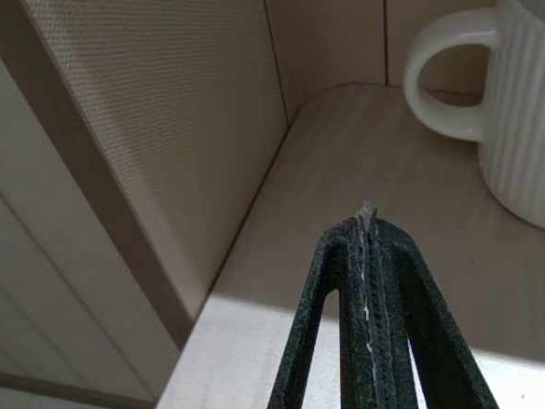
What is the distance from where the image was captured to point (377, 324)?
0.09m

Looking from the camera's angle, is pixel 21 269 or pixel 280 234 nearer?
pixel 280 234

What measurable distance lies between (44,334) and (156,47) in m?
0.67

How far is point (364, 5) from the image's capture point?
315mm

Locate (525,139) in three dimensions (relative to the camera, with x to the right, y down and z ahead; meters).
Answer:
(0.100, -0.026, 0.235)

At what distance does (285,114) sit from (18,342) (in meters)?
0.65

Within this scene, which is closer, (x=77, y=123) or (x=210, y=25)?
(x=77, y=123)

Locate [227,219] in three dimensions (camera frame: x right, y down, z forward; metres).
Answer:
(-0.023, 0.008, 0.315)

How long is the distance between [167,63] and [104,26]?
4.5 cm

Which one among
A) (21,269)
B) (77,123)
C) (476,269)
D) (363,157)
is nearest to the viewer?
(77,123)

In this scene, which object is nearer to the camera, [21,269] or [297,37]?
[297,37]

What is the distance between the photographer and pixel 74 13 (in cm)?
18.5

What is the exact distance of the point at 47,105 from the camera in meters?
0.19

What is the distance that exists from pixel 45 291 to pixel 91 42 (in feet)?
1.85

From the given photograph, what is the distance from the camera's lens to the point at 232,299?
27.8cm

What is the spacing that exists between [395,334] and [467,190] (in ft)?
0.68

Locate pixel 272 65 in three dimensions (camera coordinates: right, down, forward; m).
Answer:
(0.001, -0.077, 0.345)

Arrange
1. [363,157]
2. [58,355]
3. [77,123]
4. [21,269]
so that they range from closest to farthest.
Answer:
1. [77,123]
2. [363,157]
3. [21,269]
4. [58,355]

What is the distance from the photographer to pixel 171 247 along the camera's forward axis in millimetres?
263

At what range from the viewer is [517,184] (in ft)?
0.83

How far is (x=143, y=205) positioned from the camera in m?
0.24

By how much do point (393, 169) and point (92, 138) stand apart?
154mm

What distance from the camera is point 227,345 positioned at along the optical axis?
263mm
